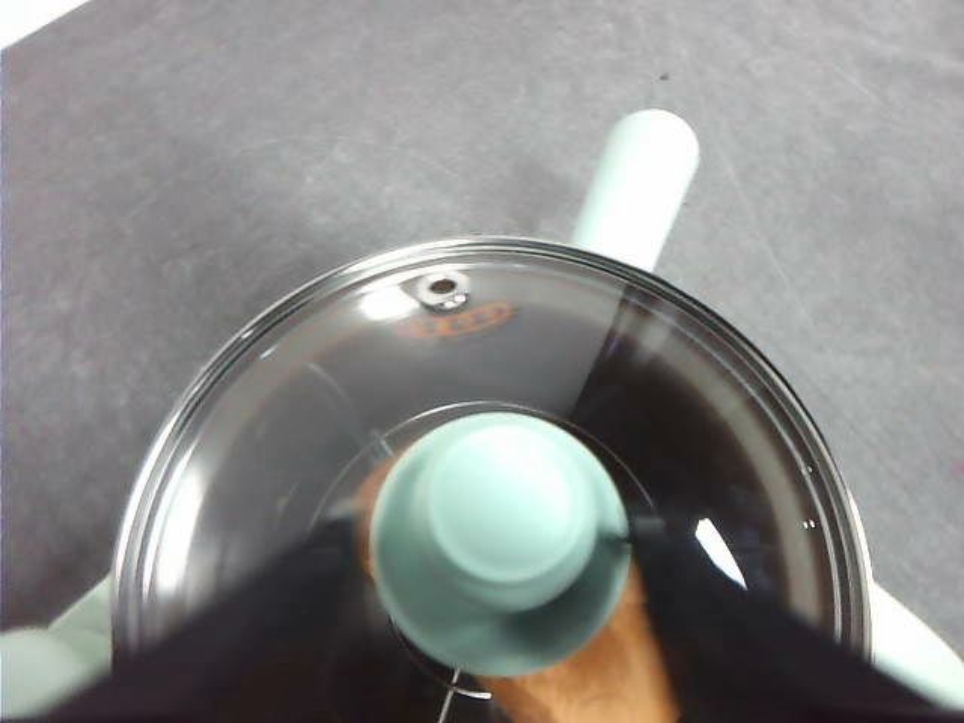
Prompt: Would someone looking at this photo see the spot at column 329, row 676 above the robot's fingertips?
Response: No.

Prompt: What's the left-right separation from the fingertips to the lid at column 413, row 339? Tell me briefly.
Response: Just about 2.2 centimetres left.

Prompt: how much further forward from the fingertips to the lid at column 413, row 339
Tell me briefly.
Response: 6.6 centimetres from the fingertips.

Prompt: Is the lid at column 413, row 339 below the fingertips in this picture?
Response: No.

